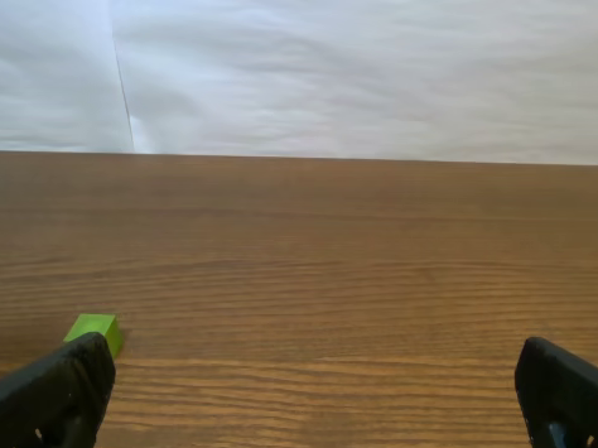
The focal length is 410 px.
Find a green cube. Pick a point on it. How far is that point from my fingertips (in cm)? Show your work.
Where the fingertips would meet: pixel (313, 358), depth ≈ 9.9 cm
Green cube: pixel (91, 322), depth ≈ 30.4 cm
Forward = object depth - fingertip depth = 30.4 - 9.9 = 20.5 cm
Right of the fingertips ≈ -16.4 cm
Down from the fingertips ≈ 3.7 cm
Straight-line distance = √(forward² + right² + down²) = √(20.5² + (-16.4)² + 3.7²) = 26.5 cm
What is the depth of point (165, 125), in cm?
61.0
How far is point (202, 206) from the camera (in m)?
0.505
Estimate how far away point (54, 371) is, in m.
0.080
